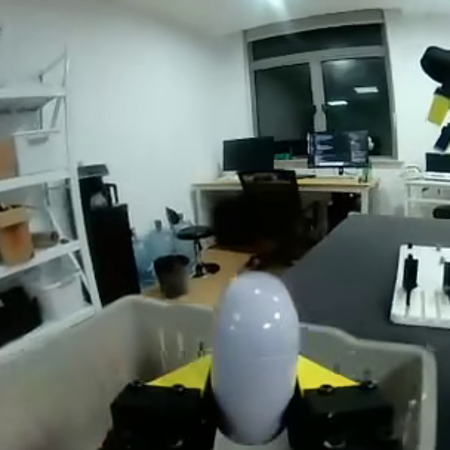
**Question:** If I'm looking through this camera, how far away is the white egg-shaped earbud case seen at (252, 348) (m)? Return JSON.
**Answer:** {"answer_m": 0.08}

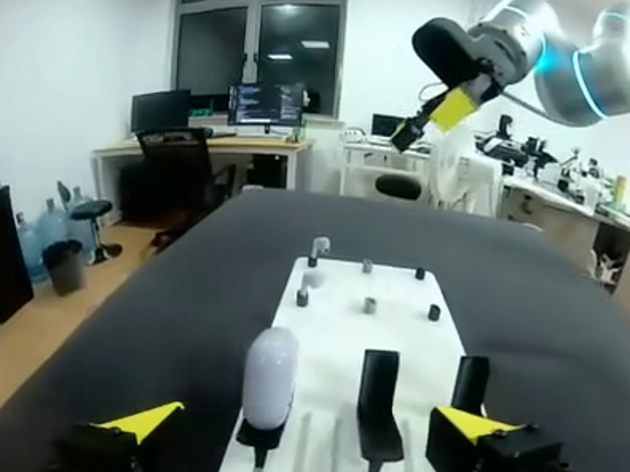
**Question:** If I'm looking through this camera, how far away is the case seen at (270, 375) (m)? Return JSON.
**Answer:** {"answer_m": 0.15}

